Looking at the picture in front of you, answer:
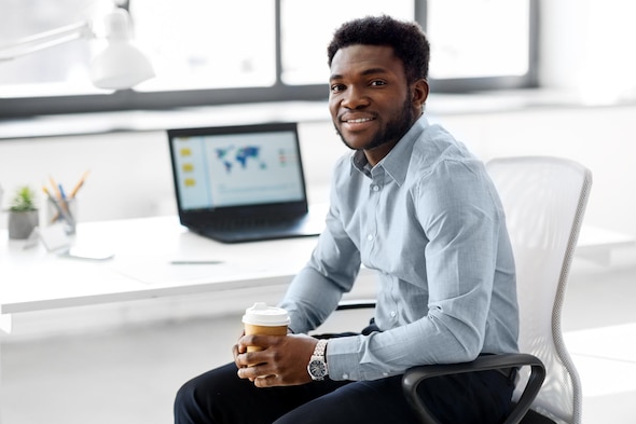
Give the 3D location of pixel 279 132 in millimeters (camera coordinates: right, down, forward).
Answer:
(-111, -231, 3120)

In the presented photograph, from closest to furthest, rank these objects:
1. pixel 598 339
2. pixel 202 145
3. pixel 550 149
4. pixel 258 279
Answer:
pixel 258 279
pixel 202 145
pixel 598 339
pixel 550 149

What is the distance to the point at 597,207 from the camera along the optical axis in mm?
5229

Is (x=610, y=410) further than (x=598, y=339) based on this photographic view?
No

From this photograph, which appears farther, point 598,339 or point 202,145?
point 598,339

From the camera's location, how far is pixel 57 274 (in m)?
2.49

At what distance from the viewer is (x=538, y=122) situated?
5.09 m

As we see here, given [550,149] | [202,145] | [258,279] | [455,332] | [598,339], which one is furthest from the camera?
[550,149]

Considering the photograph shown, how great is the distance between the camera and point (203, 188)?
3023 mm

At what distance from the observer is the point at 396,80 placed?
1.99 m

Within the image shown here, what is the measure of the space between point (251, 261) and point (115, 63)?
0.60 meters

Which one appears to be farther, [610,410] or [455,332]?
[610,410]

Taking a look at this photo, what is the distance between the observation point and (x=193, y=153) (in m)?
3.02

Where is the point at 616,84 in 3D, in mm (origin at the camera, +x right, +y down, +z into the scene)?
(1463, -625, 5296)

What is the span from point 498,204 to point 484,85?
12.4ft

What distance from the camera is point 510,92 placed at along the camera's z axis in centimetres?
556

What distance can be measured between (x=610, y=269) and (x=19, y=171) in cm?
287

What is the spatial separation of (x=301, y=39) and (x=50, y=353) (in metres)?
1.98

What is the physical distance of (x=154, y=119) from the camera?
4.54m

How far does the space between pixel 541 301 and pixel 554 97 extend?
3313mm

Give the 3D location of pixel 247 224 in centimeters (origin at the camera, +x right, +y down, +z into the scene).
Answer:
(-20, 4, 300)

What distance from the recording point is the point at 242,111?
479 centimetres

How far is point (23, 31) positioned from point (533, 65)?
8.61ft
